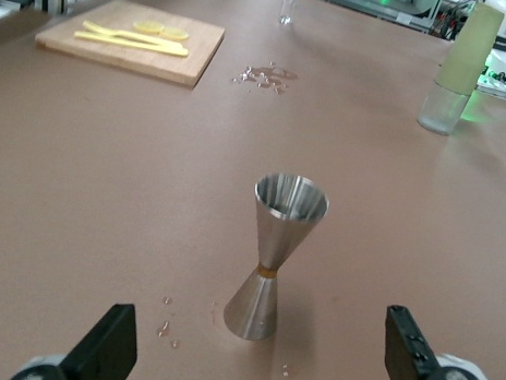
**Ignoring left-right and up-down, how far ahead of the fingers along the gripper's pointing direction is the jigger @ (291,203)? Use a full sentence.**
Moving straight along its axis, the tool tip reaches the level of the jigger @ (291,203) after 11.7 cm.

**Could you work out how far sideways the hand needs to shift to line up with the jigger @ (291,203)? Use a full sentence.**
The lateral move that lines the hand up with the jigger @ (291,203) is 1.1 cm right.

**Vertically, in the tool's frame, how far is it from the tool tip's line to the jigger @ (291,203)? Use a full sentence.**
In the gripper's frame, the jigger @ (291,203) sits relative to its pointing line, up or down, at 1.9 cm up.

